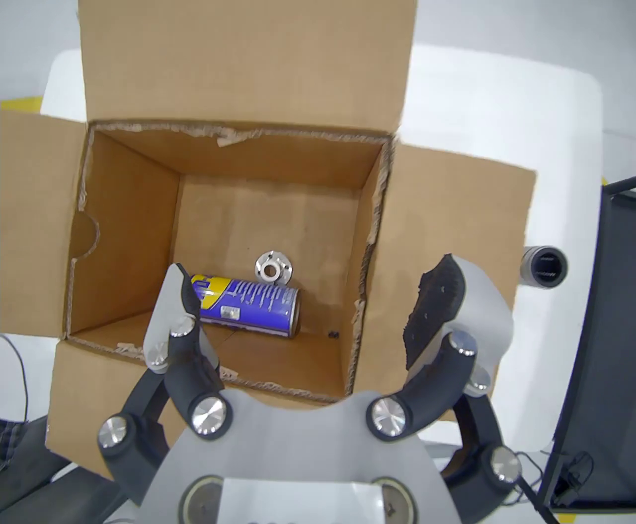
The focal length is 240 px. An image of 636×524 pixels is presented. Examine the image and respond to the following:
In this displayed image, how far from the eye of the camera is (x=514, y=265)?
0.613 feet

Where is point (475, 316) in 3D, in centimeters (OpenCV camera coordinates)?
(5.3, 2.0, 7.3)

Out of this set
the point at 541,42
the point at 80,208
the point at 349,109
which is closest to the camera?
the point at 349,109

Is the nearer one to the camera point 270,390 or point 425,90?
point 270,390

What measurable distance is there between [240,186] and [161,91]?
0.17 m

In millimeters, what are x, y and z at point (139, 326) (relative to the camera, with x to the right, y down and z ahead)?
(-210, 92, 289)

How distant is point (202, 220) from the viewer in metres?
0.38

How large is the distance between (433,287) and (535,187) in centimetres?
38.1

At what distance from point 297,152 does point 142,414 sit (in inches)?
9.20

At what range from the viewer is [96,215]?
252 millimetres

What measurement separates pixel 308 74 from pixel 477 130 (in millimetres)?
293

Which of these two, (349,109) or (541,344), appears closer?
(349,109)

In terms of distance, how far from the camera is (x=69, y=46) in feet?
1.35

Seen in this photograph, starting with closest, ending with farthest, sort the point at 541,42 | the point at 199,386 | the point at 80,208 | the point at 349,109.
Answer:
the point at 199,386 → the point at 349,109 → the point at 80,208 → the point at 541,42

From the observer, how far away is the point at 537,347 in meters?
0.32

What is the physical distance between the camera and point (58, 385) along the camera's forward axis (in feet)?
0.73

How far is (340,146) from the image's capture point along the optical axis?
8.39 inches

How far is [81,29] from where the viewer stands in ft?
0.64

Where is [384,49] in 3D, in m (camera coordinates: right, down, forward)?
(0.057, -0.154, 0.168)

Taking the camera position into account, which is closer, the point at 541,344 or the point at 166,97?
the point at 166,97

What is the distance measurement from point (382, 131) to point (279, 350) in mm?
253

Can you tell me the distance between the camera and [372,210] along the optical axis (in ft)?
0.67

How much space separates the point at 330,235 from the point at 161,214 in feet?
0.83
